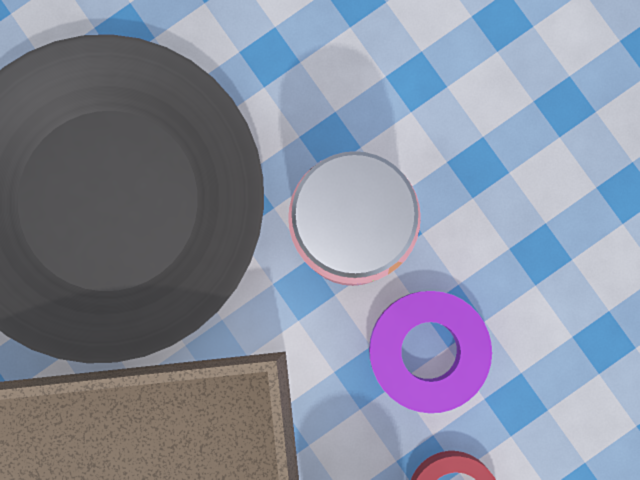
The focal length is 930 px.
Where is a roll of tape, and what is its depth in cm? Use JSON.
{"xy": [463, 367], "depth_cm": 50.0}
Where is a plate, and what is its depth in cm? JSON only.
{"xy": [120, 198], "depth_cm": 52.5}
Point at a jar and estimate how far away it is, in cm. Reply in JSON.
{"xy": [354, 218], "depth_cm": 41.3}
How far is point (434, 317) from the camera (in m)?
0.502
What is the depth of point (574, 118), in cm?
52.6
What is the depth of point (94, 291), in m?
0.522
